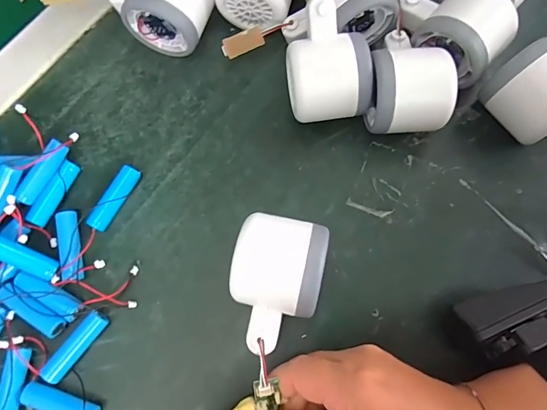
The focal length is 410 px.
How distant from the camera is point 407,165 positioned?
0.31 m

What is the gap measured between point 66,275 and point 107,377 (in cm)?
7.5

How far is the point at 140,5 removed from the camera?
292 millimetres

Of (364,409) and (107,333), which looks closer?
(364,409)

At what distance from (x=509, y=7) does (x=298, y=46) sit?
0.15m

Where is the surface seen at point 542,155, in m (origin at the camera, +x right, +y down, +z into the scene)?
(0.205, -0.038, 0.308)

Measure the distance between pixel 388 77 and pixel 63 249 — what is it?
0.829 feet

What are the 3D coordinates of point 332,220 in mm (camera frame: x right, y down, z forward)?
(44, 11, 305)

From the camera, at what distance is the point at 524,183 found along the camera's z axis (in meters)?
0.30

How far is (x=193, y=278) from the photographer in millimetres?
297

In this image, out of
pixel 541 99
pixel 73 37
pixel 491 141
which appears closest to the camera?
pixel 541 99

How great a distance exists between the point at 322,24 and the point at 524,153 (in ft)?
0.59

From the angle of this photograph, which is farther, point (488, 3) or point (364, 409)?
point (488, 3)

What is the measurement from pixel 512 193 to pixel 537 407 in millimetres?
148

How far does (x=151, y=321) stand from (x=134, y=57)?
8.40 inches

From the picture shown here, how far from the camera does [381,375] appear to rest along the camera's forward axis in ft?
0.72

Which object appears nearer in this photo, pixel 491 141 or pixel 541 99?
pixel 541 99

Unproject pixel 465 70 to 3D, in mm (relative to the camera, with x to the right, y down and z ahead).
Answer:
(142, -100, 298)

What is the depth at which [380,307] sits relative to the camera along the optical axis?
11.40 inches

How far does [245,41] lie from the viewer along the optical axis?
0.31 m

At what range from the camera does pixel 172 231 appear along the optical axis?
30.5 cm

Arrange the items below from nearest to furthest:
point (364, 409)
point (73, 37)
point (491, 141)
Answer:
point (364, 409) < point (491, 141) < point (73, 37)

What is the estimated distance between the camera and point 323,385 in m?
0.23
